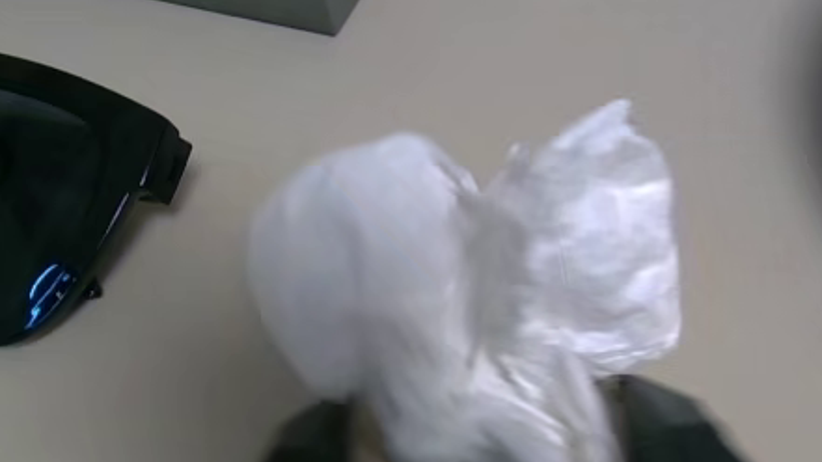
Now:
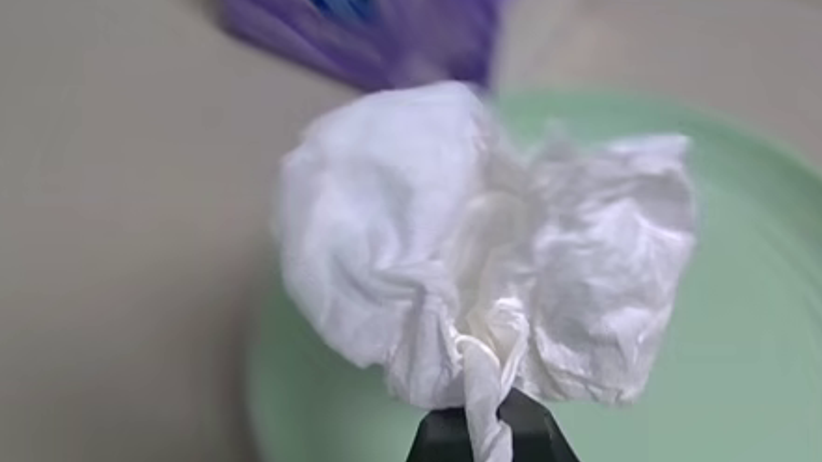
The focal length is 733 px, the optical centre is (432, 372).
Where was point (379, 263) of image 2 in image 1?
moved
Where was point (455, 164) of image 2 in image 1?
moved
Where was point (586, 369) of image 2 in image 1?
moved
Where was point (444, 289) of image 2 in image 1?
moved
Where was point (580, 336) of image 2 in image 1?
moved
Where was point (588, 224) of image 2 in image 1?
moved
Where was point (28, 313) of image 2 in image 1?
[548, 18]
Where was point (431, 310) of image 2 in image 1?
moved
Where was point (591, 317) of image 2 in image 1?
moved
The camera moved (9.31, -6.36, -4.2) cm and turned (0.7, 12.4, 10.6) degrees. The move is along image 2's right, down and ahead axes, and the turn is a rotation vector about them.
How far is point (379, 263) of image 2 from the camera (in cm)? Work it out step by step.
Same point in image 1: it moved, so can't triangulate
Depth by eye ~ 11.8 cm
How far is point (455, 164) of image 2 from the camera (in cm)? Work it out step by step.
Same point in image 1: it moved, so can't triangulate
Depth by eye ~ 12.1 cm
